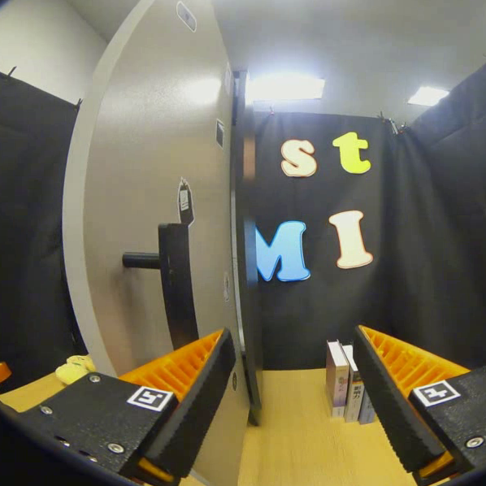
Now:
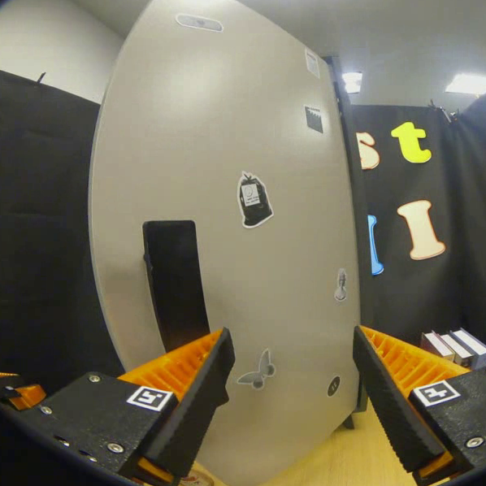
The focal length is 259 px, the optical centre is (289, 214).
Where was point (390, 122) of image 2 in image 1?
[333, 131]
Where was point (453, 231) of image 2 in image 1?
[383, 242]
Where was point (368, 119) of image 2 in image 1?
[312, 127]
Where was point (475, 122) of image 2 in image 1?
[419, 135]
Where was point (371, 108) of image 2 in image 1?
[318, 117]
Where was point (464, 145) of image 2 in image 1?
[405, 158]
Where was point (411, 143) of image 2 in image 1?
[351, 153]
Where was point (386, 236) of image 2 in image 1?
[314, 243]
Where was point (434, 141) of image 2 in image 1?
[375, 152]
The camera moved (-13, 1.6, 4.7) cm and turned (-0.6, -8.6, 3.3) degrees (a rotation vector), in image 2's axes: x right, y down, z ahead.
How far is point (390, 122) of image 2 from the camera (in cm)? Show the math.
In image 1: (333, 131)
Lens distortion: too large to triangulate
Estimated depth: about 121.8 cm
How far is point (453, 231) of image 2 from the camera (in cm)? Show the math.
In image 1: (383, 242)
Lens distortion: too large to triangulate
Estimated depth: about 95.9 cm
